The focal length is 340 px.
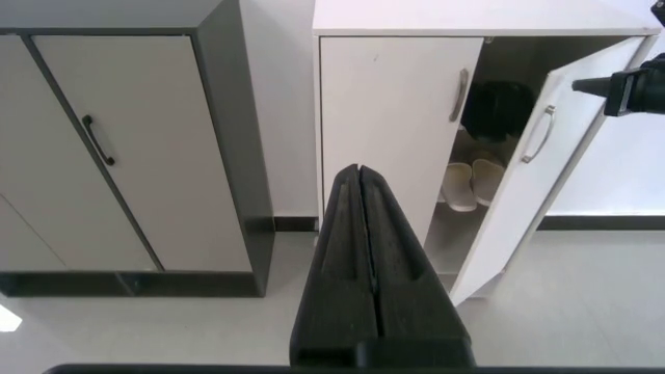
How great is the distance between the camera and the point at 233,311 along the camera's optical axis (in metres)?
1.08

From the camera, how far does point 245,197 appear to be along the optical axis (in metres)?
0.85

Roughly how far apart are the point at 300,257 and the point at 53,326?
2.538 ft

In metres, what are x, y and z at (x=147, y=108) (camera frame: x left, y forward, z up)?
(0.330, 0.627, 0.150)

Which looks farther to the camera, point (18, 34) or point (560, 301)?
point (560, 301)

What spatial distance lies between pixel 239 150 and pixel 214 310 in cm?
56.9

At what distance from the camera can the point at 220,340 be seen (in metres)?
1.02

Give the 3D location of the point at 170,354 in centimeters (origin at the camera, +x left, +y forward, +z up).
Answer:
(45.4, 99.2, -46.9)

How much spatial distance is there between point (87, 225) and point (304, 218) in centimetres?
64.7

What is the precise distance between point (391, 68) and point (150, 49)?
0.39 metres

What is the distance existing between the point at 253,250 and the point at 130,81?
1.668 feet

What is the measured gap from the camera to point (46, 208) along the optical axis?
32.50 inches

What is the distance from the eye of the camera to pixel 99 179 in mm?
753

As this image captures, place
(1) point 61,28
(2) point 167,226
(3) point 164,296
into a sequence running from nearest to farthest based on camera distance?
(1) point 61,28 → (2) point 167,226 → (3) point 164,296

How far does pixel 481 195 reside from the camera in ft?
2.86

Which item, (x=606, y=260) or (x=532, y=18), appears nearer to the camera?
(x=532, y=18)

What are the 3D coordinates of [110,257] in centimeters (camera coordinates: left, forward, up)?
(60.2, 95.3, -18.1)

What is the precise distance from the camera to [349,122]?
0.64m

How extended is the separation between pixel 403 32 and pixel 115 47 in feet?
1.50

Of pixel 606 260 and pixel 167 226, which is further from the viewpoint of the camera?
pixel 606 260

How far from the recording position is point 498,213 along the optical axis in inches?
26.88

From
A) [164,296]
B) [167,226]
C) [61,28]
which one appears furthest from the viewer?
[164,296]

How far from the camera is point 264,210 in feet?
3.53
